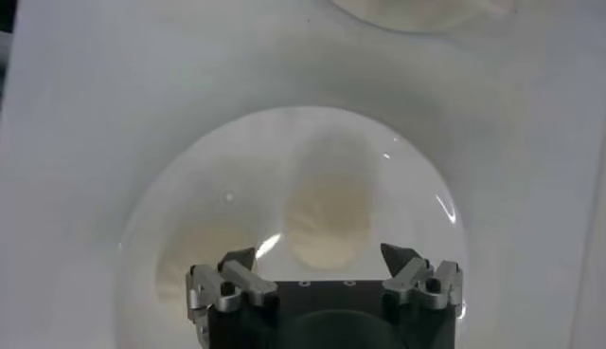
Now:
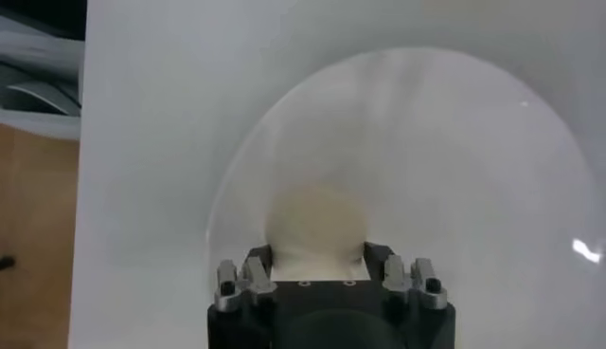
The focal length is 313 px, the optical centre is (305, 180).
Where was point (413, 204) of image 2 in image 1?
[315, 241]
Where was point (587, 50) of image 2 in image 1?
[468, 119]
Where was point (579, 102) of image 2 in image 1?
[461, 161]
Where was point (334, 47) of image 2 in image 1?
[253, 98]
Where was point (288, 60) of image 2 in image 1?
[209, 105]
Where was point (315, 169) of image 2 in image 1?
[227, 206]
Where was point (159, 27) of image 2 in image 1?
[86, 63]
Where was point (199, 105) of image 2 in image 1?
[120, 140]
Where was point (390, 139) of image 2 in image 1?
[297, 183]
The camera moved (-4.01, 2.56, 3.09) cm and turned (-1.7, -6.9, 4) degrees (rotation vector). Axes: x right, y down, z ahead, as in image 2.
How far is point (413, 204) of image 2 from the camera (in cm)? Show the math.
Match in image 1: (315, 241)
Lens distortion: small
With the camera's turn undone = (315, 241) rotated by (1.7, 6.9, -4) degrees = (357, 230)
Shift in x = 357 − 413 = -56 px
Pixels from centre = 357 − 305 = 52 px
Depth = (focal length × move right − pixels from centre × move ahead) / shift = (313 × (-4.01) − 52 × 3.09) / (-56) = (-1255.13 − 160.68) / (-56) = -1415.81 / (-56) = 25.3 cm
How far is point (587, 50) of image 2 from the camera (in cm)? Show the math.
Match in image 1: (468, 119)
Lens distortion: small
With the camera's turn undone = (468, 119) rotated by (1.7, 6.9, -4) degrees = (515, 91)
Shift in x = 515 − 587 = -72 px
Pixels from centre = 515 − 305 = 210 px
Depth = (focal length × move right − pixels from centre × move ahead) / shift = (313 × (-4.01) − 210 × 3.09) / (-72) = (-1255.13 − 648.9) / (-72) = -1904.03 / (-72) = 26.4 cm
